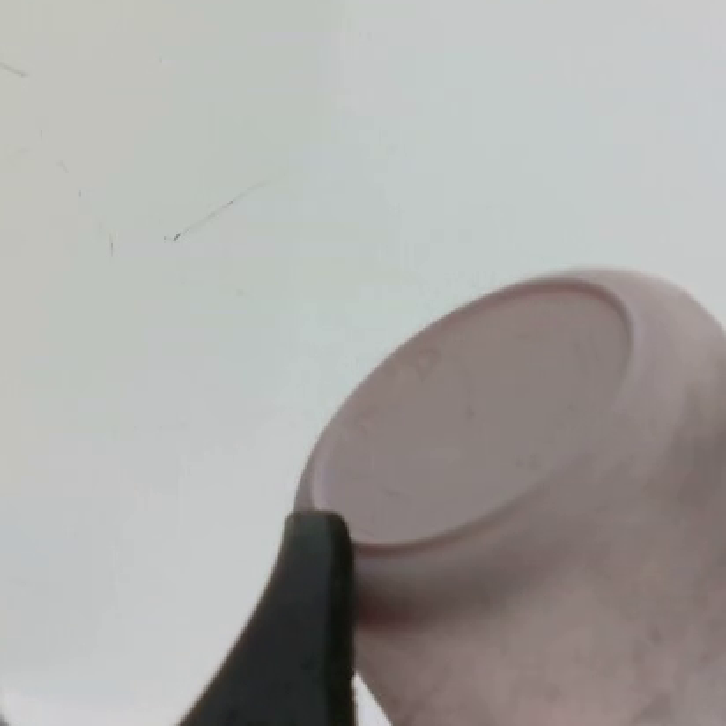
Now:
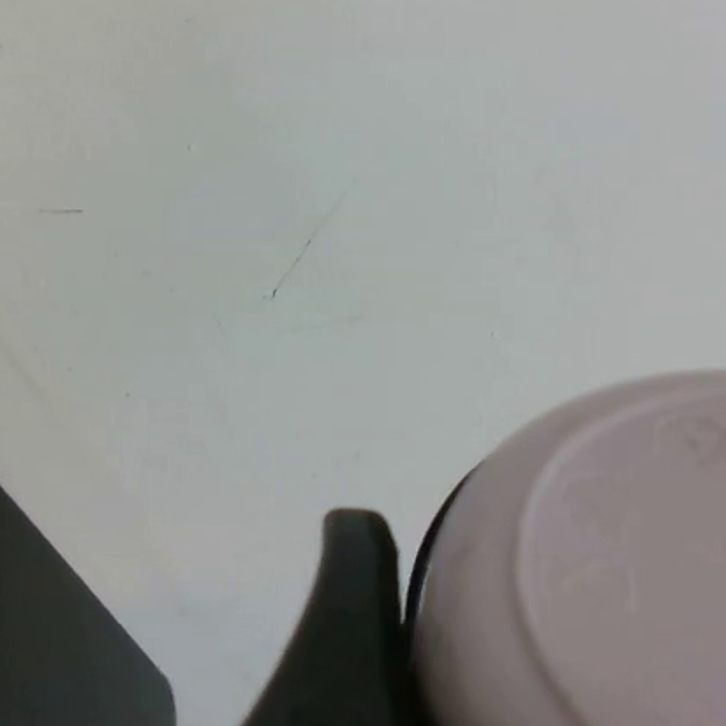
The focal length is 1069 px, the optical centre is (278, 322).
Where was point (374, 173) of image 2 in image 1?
[328, 174]
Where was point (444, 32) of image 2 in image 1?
[450, 73]
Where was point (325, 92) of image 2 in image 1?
[318, 78]
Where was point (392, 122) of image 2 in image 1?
[366, 134]
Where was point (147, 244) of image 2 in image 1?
[83, 144]
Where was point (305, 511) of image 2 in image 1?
[116, 467]
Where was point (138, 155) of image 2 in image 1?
[114, 56]
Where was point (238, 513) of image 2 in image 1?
[50, 443]
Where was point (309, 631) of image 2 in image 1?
on the gripper
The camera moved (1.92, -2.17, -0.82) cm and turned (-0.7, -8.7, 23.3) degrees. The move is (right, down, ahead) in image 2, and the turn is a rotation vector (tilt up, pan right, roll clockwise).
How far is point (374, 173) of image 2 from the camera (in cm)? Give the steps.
Match in image 1: (328, 174)
Lens distortion: small
Corrected for the turn = (328, 174) rotated by (0.7, 8.7, -23.3) degrees = (422, 118)
Parallax in y = 118 - 173 = -55 px
Pixels from centre = 118 - 322 = -204 px
Depth = (focal length * move down - pixels from centre * move ahead) / parallax = (1069 * (-2.17) - (-204) * (-0.82)) / (-55) = (-2319.73 - 167.28) / (-55) = -2487.01 / (-55) = 45.2 cm
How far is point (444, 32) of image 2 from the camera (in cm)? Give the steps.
Match in image 1: (450, 73)
Lens distortion: small
Corrected for the turn = (450, 73) rotated by (0.7, 8.7, -23.3) degrees = (497, -30)
Parallax in y = -30 - 32 = -62 px
Pixels from centre = -30 - 322 = -352 px
Depth = (focal length * move down - pixels from centre * move ahead) / parallax = (1069 * (-2.17) - (-352) * (-0.82)) / (-62) = (-2319.73 - 288.64) / (-62) = -2608.37 / (-62) = 42.1 cm
